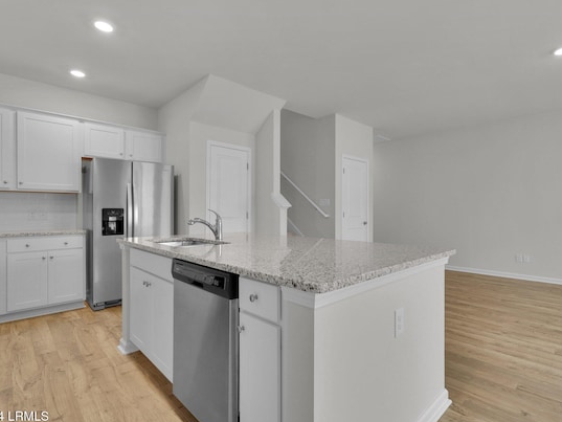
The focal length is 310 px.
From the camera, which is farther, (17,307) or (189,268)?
(17,307)

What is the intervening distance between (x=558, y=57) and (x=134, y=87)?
456 centimetres

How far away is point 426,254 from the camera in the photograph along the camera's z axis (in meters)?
1.49

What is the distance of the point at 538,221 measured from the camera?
4.56 metres

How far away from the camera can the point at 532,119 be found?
15.1 feet

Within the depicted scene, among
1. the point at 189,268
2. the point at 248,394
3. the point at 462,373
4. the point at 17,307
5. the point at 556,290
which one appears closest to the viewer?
the point at 248,394

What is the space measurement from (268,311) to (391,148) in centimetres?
611

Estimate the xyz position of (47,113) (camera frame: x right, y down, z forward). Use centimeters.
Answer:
(-253, -106, 357)

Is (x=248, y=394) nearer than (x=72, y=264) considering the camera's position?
Yes

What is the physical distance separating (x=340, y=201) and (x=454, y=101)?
2106 mm

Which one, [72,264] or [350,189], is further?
[350,189]

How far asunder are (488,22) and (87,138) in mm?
4239

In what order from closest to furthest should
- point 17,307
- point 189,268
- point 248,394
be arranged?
point 248,394 < point 189,268 < point 17,307

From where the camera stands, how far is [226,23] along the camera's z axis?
2532 mm

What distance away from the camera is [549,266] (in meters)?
4.44

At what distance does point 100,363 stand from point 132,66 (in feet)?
9.11

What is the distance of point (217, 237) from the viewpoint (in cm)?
229

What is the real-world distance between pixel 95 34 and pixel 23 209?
7.46ft

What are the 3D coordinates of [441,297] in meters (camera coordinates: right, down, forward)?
(0.90, 0.49, 1.69)

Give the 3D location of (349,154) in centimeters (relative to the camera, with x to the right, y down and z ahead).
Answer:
(112, -92, 503)

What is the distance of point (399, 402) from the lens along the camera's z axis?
1.35 m

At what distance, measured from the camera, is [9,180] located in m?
3.39

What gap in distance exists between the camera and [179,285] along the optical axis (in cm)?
165
